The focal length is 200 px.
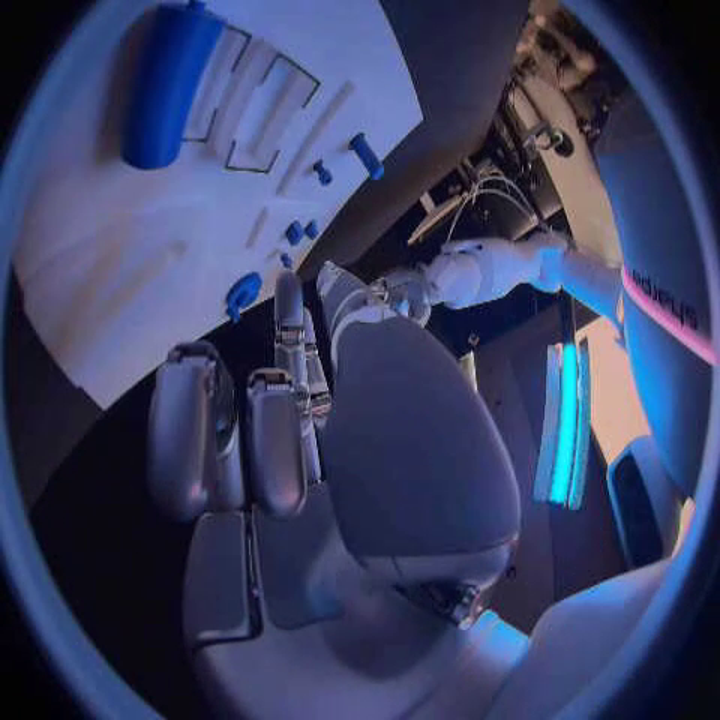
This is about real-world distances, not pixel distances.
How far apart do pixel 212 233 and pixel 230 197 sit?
0.033 meters

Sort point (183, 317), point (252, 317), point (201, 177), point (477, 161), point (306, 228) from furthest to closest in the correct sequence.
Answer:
point (477, 161)
point (252, 317)
point (306, 228)
point (183, 317)
point (201, 177)

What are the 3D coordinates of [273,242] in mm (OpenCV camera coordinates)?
(-106, -122, 234)

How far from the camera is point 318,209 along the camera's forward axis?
0.246 m

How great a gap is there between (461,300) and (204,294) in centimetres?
42.1

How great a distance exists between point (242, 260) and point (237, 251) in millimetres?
22

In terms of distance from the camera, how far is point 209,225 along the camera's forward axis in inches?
5.16

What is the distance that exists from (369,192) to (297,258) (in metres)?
0.164

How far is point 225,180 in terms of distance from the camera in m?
0.110

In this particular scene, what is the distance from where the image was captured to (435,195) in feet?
4.128

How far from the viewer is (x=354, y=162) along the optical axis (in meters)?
0.202

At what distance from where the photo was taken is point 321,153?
0.503ft

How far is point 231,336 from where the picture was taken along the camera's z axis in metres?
0.325

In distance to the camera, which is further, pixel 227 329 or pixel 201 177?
pixel 227 329

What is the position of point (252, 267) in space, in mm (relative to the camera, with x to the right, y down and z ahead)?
(-142, -102, 249)

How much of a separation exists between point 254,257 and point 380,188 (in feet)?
0.831

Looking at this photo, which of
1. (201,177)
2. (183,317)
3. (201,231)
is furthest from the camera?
(183,317)

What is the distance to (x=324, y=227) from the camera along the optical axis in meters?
0.317

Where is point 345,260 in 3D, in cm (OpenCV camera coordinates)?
(-3.1, -26.7, 65.1)

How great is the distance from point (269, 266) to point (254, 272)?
0.098 feet

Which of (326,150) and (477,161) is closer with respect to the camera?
(326,150)

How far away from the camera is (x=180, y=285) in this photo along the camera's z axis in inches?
5.90
